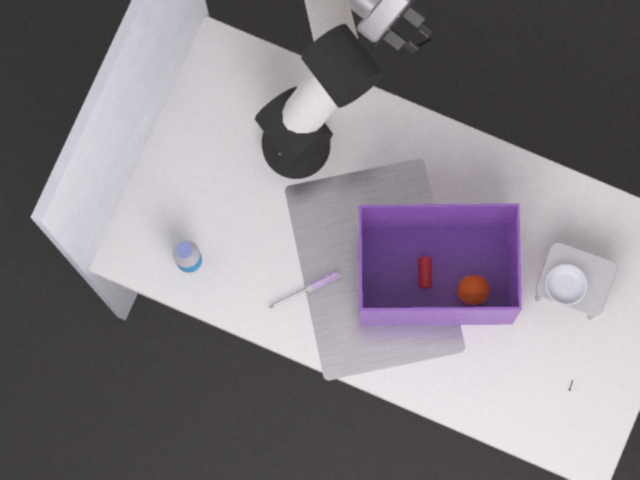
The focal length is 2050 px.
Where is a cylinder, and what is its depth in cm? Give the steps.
Location: (425, 272)
Edge pixels: (425, 257), (425, 287)
Apparent size = 287 − 257 = 30 px
Actual size ≈ 5.9 cm
Depth = focal length × actual size / apparent size = 2050 × 5.9 / 30 = 403.2 cm
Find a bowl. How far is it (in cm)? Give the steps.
Location: (566, 284)
Edge pixels: (546, 284), (586, 284)
Apparent size = 586 − 546 = 40 px
Actual size ≈ 7.6 cm
Depth = focal length × actual size / apparent size = 2050 × 7.6 / 40 = 389.5 cm
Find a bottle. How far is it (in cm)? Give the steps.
Location: (187, 256)
Edge pixels: (175, 262), (198, 251)
Apparent size = √((198 − 175)² + (262 − 251)²) = 25 px
Actual size ≈ 5.0 cm
Depth = focal length × actual size / apparent size = 2050 × 5.0 / 25 = 410.0 cm
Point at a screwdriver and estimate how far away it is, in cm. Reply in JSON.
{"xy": [312, 286], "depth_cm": 402.2}
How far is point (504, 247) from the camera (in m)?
4.04
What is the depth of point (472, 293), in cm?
396.7
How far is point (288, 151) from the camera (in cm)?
387.5
